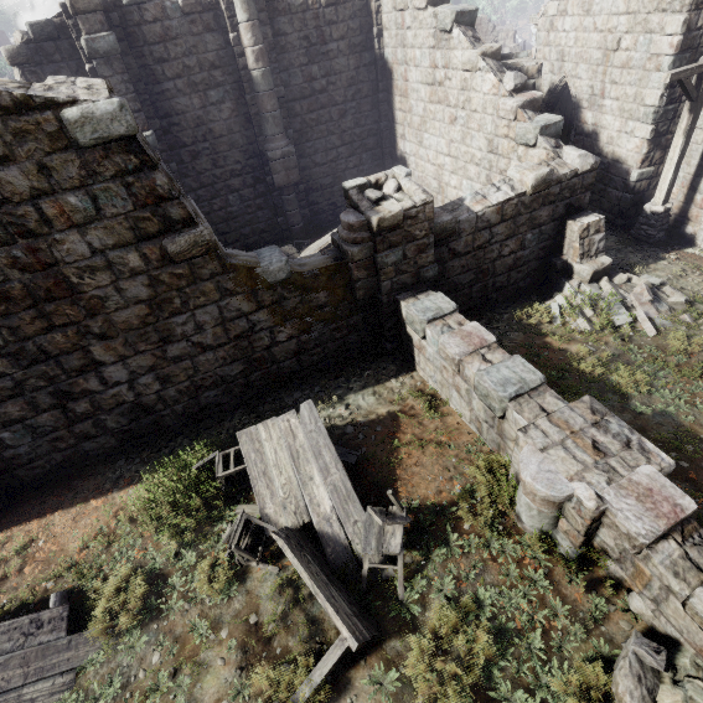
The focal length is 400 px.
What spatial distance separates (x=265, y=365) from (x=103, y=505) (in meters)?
3.81

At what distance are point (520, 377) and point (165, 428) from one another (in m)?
7.03

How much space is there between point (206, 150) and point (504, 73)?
994 centimetres

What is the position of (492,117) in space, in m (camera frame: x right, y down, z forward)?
(3.82, -6.32, 10.35)

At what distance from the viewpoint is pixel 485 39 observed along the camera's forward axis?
99.5 feet

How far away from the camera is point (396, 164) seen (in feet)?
53.0

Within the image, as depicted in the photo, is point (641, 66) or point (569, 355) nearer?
point (569, 355)

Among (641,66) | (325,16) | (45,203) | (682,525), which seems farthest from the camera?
(325,16)

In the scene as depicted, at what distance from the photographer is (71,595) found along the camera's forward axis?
6217mm

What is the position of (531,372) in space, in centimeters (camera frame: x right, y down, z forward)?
(277, 32, 602)

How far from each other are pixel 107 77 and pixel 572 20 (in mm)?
14448

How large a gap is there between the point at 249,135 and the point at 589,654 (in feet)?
53.0

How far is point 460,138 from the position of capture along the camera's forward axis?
11.8 m

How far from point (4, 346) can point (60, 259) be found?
1.73m

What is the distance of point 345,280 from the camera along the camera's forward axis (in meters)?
8.07

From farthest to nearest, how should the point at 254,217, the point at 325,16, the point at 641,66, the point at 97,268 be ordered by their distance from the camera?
the point at 254,217
the point at 325,16
the point at 641,66
the point at 97,268

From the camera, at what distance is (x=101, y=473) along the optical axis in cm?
807

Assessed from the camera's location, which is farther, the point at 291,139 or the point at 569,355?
the point at 291,139

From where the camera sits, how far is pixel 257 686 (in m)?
4.82

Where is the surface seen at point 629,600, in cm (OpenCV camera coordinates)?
(337, 301, 480)

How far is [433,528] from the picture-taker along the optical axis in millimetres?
6004

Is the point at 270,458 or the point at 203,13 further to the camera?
the point at 203,13

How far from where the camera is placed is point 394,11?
12555mm
